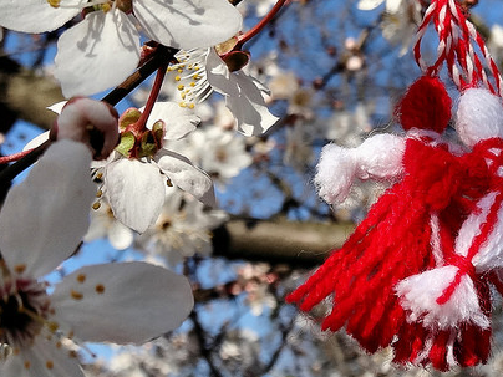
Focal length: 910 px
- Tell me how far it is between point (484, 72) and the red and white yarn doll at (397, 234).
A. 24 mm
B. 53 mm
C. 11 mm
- A. 24 mm
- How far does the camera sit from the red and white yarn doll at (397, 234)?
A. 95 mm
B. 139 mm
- A. 95 mm
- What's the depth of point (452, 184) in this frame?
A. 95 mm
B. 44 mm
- A. 95 mm
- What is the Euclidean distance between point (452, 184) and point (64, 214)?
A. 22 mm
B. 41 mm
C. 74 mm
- B. 41 mm
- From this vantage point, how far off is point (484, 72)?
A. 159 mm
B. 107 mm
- B. 107 mm
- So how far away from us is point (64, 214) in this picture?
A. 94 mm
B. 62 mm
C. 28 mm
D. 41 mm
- A. 94 mm
